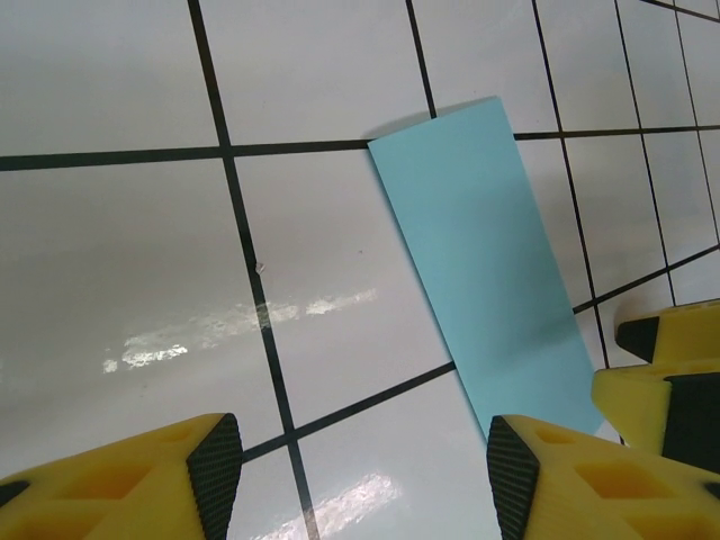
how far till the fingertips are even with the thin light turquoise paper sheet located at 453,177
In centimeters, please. Approx. 13.6 centimetres
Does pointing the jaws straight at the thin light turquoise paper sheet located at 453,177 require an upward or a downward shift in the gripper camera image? Up
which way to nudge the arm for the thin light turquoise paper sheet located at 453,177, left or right Right
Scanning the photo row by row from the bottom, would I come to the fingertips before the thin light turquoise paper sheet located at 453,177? Yes
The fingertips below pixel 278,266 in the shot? Yes
